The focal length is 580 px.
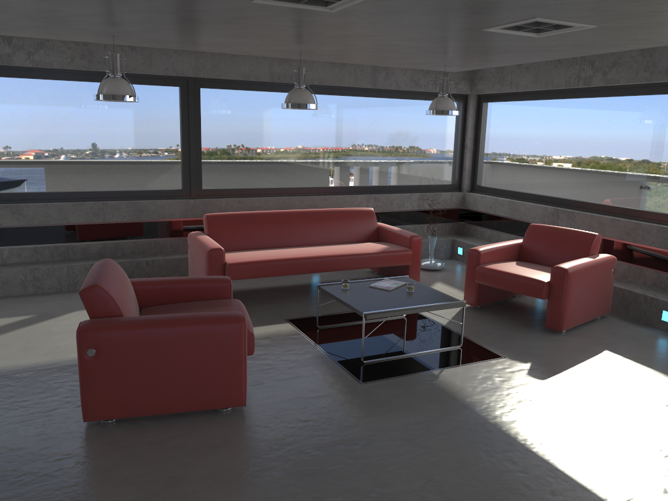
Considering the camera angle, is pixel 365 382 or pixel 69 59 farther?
pixel 69 59

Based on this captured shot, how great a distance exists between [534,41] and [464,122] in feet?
13.6

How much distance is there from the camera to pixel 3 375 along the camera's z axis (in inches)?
172

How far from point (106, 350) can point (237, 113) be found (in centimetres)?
460

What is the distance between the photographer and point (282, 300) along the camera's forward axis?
645 centimetres

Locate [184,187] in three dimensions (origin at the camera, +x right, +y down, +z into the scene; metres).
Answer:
(-1.89, -0.80, 7.32)

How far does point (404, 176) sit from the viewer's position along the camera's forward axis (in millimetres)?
8740

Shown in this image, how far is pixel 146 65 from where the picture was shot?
677 cm

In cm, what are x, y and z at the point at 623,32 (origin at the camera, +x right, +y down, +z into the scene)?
(215, -162, 429)

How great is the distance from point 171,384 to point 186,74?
14.7 feet

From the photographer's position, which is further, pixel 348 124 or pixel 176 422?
pixel 348 124

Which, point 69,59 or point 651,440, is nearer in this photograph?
point 651,440

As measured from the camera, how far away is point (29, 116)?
6.49m

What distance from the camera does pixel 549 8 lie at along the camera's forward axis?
355 centimetres

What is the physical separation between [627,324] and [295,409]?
384 centimetres

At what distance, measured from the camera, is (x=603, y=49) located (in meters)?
5.19

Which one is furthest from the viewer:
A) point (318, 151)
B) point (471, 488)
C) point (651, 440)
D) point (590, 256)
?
point (318, 151)

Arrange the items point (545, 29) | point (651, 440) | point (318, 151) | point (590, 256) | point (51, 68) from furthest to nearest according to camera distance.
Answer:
1. point (318, 151)
2. point (51, 68)
3. point (590, 256)
4. point (545, 29)
5. point (651, 440)

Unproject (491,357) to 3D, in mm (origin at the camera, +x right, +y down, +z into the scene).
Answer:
(1351, 920, 4961)

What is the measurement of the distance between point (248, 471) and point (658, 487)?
2.26 m

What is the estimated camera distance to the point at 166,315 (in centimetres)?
373

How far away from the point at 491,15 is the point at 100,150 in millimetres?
4904

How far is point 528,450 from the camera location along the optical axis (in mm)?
3515
